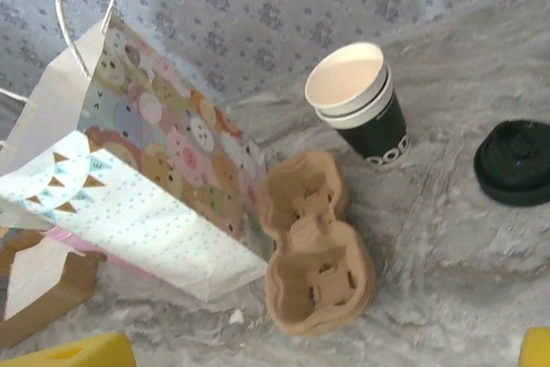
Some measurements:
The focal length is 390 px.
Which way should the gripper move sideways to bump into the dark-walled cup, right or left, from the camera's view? right
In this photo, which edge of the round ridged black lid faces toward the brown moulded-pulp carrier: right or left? left
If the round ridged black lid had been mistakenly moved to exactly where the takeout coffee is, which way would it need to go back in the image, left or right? right
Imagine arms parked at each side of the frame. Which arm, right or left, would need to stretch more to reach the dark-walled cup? left
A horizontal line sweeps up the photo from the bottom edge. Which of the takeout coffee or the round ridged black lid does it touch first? the round ridged black lid
